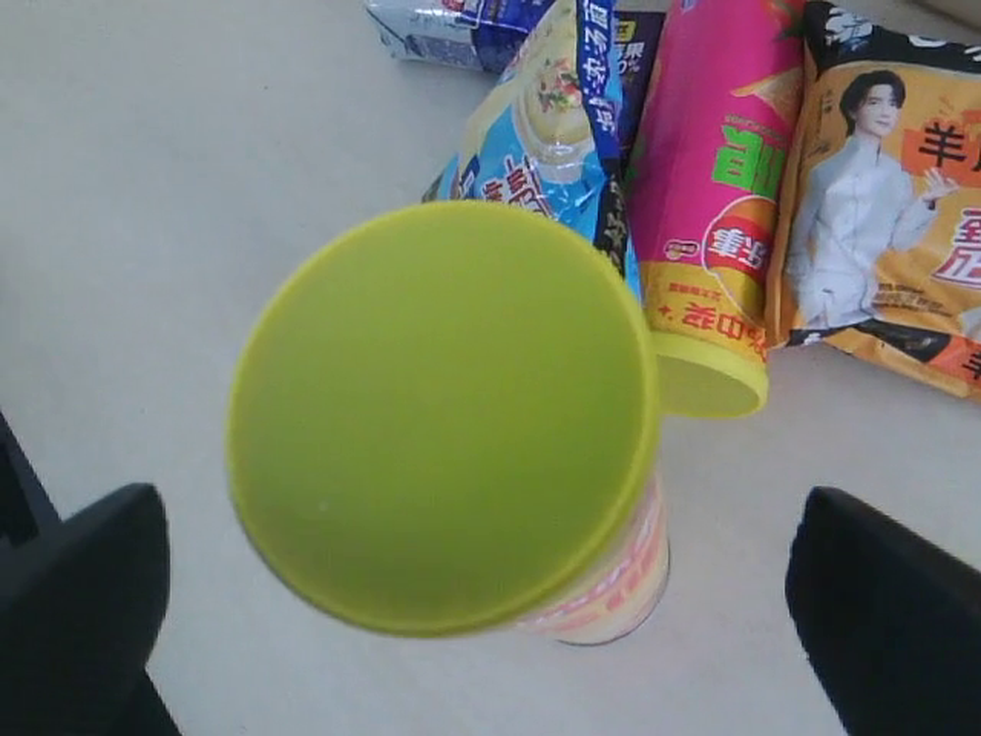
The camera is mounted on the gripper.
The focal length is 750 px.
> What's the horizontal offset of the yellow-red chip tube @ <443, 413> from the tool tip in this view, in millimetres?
Left 6 mm.
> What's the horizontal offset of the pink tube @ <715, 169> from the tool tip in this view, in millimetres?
Right 90 mm.
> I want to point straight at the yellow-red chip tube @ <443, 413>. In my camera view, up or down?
Up.
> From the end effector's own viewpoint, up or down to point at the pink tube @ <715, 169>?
Up.
